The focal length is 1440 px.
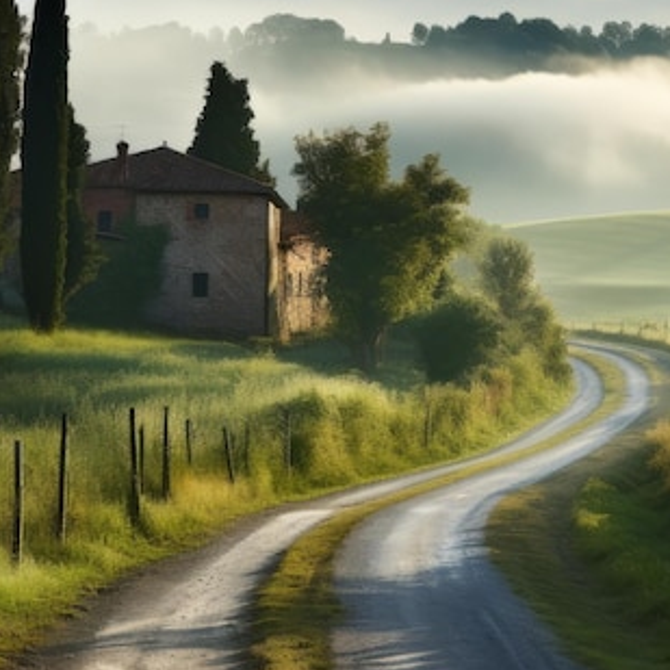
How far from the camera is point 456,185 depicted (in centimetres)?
7109

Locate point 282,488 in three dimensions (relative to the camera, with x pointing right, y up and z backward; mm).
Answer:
(-1356, -4057, -38632)

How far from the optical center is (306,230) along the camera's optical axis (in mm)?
71654

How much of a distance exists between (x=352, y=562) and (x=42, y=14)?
143 ft

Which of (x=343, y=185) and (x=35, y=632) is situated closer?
(x=35, y=632)

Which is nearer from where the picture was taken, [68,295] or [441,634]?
[441,634]

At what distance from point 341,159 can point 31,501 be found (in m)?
45.7

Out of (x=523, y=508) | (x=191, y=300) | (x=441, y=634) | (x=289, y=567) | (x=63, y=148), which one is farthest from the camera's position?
(x=191, y=300)

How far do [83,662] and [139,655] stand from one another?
2.36ft

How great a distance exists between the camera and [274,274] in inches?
3027

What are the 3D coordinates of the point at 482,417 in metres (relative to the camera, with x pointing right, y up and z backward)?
(6.01, -3.35, -58.79)

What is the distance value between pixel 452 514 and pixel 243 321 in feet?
140

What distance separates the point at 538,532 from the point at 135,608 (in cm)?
1172

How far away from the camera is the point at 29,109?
63002mm

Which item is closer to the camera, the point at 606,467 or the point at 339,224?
the point at 606,467

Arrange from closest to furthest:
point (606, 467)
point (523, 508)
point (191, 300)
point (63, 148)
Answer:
point (523, 508)
point (606, 467)
point (63, 148)
point (191, 300)

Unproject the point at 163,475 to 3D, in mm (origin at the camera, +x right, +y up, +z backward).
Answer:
(-3723, -3066, -32109)

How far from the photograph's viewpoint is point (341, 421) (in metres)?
45.7

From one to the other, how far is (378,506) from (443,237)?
3732cm

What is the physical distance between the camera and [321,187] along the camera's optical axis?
70.3 metres

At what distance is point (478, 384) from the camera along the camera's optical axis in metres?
63.4

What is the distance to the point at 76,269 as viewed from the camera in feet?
226

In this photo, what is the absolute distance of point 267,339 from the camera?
75147 mm
